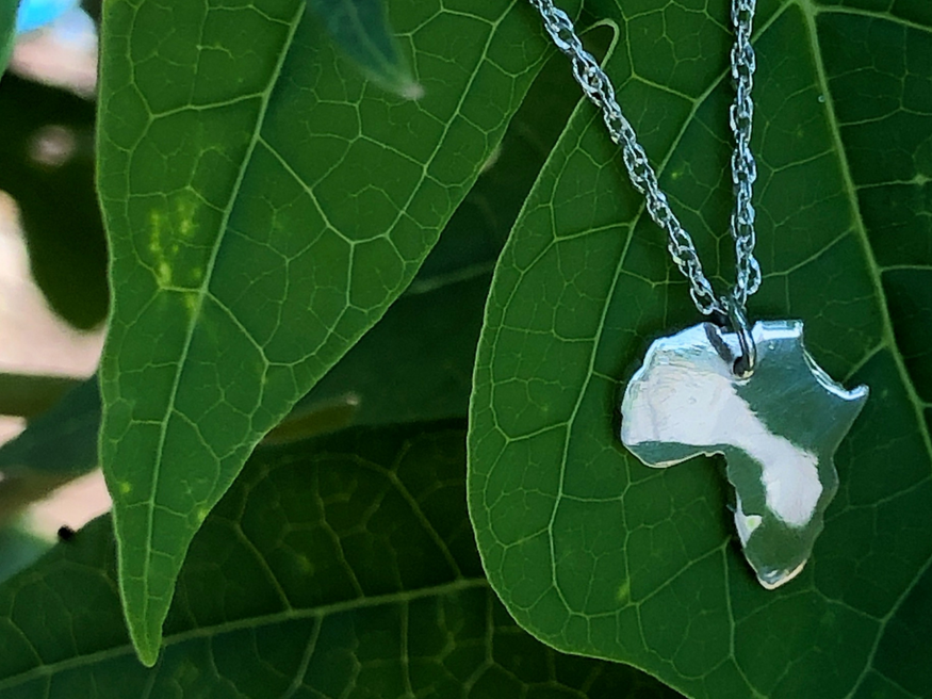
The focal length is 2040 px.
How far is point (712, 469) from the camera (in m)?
0.155
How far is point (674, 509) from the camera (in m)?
0.154
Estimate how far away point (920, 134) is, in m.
0.152
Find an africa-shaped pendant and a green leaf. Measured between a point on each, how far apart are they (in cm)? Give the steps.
Africa-shaped pendant: at (747, 432), depth ≈ 15.4 cm
Green leaf: at (264, 194), depth ≈ 14.2 cm
Offset across the image ≈ 3.8 cm
Depth offset = 15.4 − 14.2 = 1.2 cm
Straight-line distance = √(offset across the image² + depth offset²) = √(3.8² + 1.2²) = 4.0 cm
